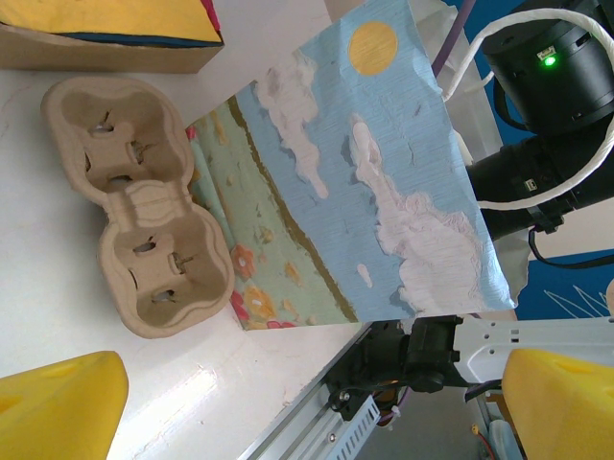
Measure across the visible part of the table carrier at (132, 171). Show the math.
Physical size ≈ 21.1 cm
Opposite edges: (97, 76), (191, 326)
Apparent size = √((191 - 97)² + (326 - 76)²) = 267 px
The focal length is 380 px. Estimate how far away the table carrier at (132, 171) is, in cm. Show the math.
Depth = focal length · physical size / apparent size = 380 · 21.1 / 267 = 30.0 cm
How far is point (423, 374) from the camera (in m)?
0.451
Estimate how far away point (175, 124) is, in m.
0.335
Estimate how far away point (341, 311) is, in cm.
30.0
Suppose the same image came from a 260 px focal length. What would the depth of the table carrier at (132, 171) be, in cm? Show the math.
Depth = focal length · physical size / apparent size = 260 · 21.1 / 267 = 20.5 cm
